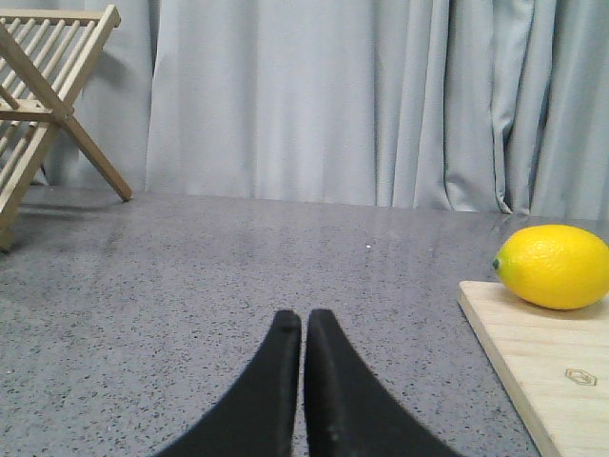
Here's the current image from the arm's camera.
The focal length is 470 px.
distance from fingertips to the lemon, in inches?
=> 11.3
